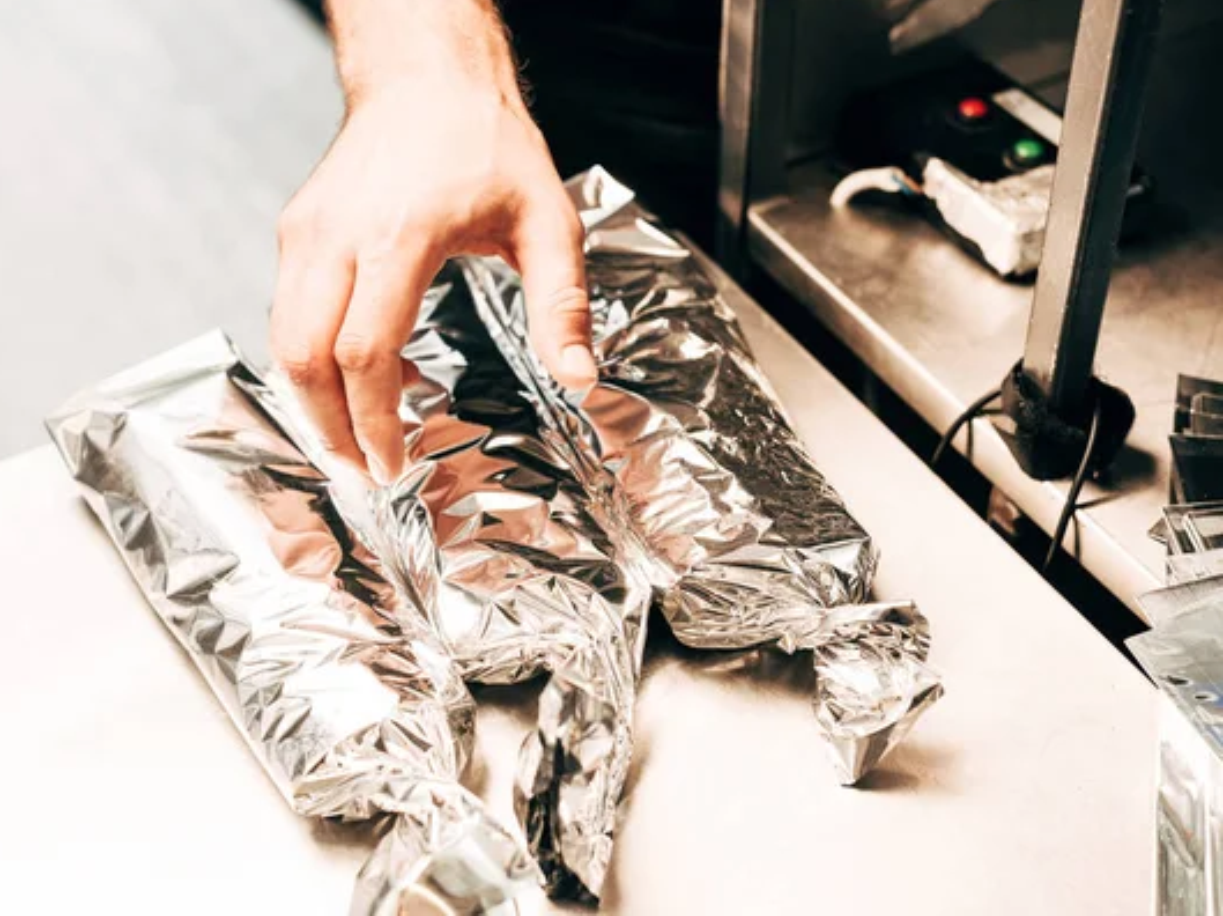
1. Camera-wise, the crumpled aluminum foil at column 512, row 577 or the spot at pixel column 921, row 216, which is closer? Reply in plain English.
It's the crumpled aluminum foil at column 512, row 577.
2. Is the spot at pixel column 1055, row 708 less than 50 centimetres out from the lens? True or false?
False
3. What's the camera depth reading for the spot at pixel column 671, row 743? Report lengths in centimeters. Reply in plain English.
65.1 centimetres.
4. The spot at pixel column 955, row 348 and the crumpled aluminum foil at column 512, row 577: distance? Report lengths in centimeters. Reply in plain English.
About 22.6 centimetres, straight-line.
